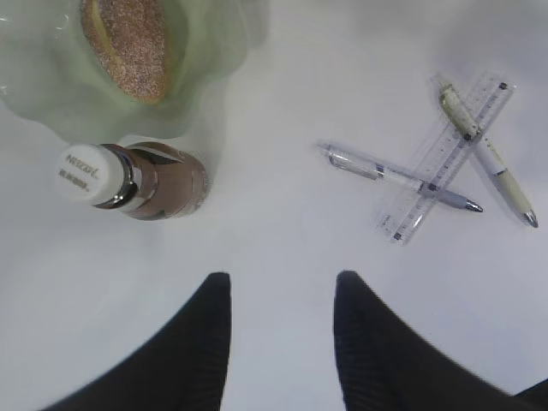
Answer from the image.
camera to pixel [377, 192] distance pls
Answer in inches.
approx. 14 inches
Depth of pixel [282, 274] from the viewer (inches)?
approx. 15 inches
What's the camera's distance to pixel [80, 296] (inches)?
approx. 15 inches
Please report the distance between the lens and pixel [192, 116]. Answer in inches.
approx. 15 inches
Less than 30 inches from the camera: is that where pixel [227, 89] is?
yes
